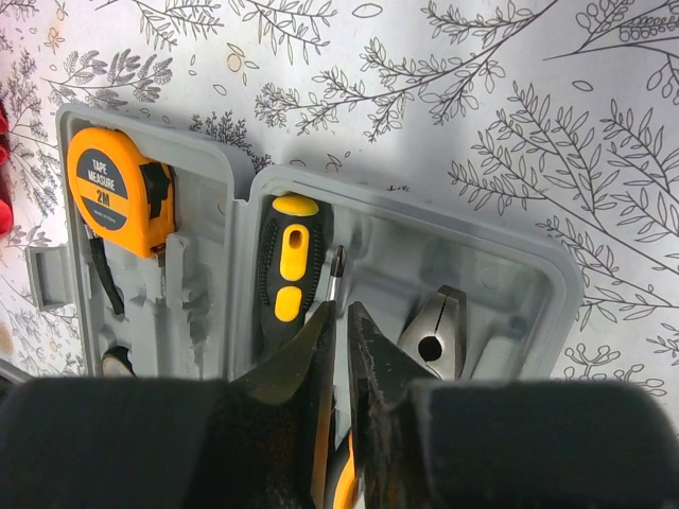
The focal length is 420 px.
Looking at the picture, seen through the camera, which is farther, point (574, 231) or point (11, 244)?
point (11, 244)

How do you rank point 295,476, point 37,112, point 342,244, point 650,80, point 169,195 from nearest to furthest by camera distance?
point 295,476
point 650,80
point 342,244
point 169,195
point 37,112

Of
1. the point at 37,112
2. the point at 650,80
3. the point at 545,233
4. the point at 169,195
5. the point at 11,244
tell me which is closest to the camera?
the point at 650,80

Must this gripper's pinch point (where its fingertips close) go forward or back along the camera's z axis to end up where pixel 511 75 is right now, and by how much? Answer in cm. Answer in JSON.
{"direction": "back", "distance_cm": 2.1}

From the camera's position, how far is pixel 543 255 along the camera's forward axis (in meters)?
0.127

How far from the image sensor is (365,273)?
0.175 m

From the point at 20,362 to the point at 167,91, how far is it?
33.8 centimetres

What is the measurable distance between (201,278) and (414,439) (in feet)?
0.654

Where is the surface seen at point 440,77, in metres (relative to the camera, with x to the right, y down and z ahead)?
(0.033, -0.061, 0.139)

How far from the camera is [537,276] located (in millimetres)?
142

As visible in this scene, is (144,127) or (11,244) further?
(11,244)

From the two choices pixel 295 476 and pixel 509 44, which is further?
pixel 509 44

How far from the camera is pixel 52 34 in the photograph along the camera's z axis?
8.95 inches

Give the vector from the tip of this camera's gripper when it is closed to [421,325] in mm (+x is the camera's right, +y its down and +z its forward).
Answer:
(29, 5, 1)

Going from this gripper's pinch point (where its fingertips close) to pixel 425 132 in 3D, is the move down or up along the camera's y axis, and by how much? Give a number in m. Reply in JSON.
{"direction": "up", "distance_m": 0.064}

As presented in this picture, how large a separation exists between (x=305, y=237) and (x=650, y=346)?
0.398ft

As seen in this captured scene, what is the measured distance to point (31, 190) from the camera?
28.6 cm

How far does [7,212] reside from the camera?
0.305 m

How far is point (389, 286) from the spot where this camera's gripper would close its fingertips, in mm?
30

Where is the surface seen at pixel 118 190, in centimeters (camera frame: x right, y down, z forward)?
(-10.6, -3.3, 19.5)

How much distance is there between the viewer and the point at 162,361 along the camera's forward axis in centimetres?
23.9

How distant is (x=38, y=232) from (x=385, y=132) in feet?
0.914

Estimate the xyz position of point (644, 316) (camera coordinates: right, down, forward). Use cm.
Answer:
(9.5, 1.8, 13.0)

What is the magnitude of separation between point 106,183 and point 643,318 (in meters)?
0.226

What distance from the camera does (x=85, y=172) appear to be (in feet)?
0.667

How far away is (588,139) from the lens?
0.407 ft

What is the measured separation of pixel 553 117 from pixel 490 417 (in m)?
0.122
